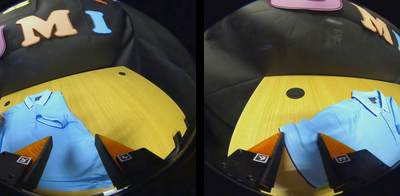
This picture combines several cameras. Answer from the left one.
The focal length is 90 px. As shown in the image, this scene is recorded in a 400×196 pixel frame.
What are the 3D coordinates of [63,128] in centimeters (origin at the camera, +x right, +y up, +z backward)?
(-11.4, -12.1, -27.1)

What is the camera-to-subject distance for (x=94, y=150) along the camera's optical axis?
21.8 centimetres

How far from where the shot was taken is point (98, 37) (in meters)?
0.49

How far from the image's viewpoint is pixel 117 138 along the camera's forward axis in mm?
253

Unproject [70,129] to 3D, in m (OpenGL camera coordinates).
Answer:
(-0.089, -0.123, -0.271)

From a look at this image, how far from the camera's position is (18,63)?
319 mm

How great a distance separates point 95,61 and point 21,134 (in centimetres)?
68.1

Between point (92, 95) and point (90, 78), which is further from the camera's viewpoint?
point (90, 78)

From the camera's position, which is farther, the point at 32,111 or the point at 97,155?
the point at 32,111

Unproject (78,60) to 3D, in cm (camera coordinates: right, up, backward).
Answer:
(-12.1, 29.1, -53.9)

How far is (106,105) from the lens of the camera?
366mm

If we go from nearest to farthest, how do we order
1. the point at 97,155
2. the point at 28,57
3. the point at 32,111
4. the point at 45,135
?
the point at 97,155 → the point at 45,135 → the point at 32,111 → the point at 28,57

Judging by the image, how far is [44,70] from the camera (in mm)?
455

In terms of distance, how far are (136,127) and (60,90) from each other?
421 millimetres

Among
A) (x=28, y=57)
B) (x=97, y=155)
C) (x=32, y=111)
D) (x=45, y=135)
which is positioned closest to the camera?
(x=97, y=155)

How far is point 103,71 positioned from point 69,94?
0.36 metres

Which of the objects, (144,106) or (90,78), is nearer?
(144,106)

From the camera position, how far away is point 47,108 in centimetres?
33.2

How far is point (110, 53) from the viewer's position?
62.7cm

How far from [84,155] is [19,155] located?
20.3cm

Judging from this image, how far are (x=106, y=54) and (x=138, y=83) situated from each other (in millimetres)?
348

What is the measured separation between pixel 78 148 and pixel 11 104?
49.4cm

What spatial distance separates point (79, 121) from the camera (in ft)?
0.94
